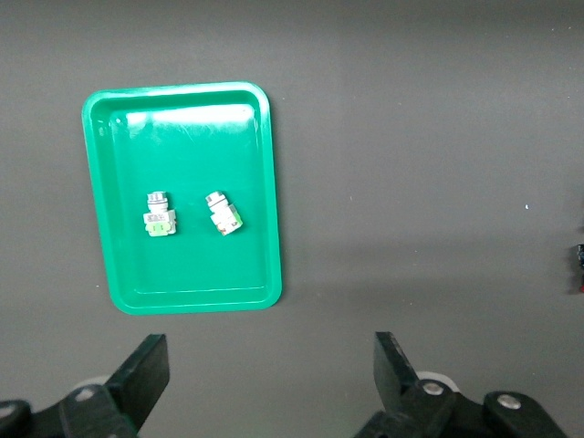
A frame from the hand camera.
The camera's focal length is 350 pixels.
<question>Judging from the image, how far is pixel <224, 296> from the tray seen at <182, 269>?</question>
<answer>I get 78 mm.</answer>
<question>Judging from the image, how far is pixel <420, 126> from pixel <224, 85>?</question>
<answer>I get 285 mm.</answer>
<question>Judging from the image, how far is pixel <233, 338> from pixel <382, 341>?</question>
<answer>I get 483 mm.</answer>
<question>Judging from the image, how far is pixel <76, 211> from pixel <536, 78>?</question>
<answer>I get 711 mm.</answer>
